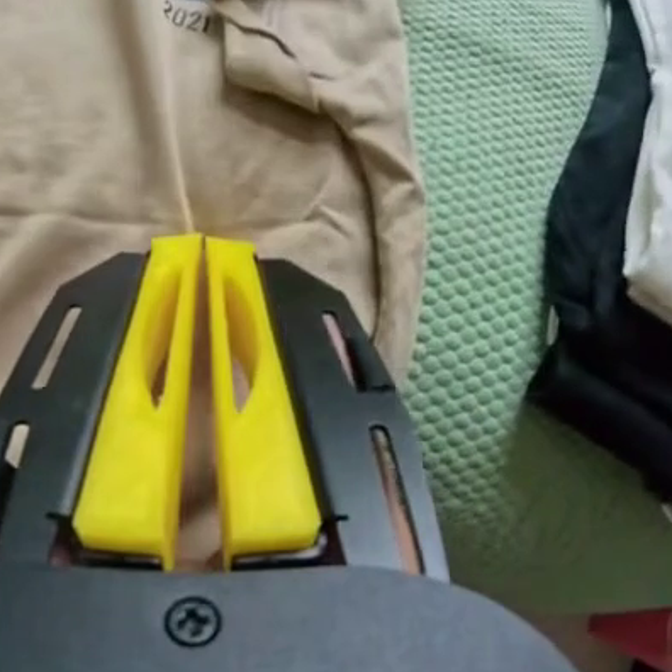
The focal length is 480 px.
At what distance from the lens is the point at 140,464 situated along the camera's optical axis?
68 mm

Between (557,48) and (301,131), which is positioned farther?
(557,48)

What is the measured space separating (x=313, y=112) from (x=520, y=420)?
0.168 meters

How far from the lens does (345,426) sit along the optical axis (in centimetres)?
8.0

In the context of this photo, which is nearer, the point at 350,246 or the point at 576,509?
the point at 350,246

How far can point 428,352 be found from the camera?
0.671 ft

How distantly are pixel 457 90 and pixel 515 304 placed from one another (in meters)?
0.115

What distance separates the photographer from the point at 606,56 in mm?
275

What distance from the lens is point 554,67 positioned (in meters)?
0.259

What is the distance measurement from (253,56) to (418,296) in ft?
0.421

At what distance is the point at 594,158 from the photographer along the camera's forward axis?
0.766ft

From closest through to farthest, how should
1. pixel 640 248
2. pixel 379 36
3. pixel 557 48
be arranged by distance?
pixel 640 248
pixel 379 36
pixel 557 48

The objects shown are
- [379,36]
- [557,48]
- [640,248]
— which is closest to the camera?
[640,248]

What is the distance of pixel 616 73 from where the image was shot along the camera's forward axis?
25.9cm

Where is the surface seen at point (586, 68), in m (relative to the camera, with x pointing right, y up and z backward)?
(0.176, 0.164, -0.269)

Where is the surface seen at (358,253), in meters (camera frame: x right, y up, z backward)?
(0.010, 0.033, -0.193)

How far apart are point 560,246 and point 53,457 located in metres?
0.228

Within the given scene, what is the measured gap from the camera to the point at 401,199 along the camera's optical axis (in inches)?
7.80

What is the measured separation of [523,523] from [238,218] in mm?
202

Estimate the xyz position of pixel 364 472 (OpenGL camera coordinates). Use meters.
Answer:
(0.005, -0.021, -0.074)

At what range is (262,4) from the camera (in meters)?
0.203

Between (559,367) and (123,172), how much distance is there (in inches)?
7.90

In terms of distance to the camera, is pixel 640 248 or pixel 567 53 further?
pixel 567 53
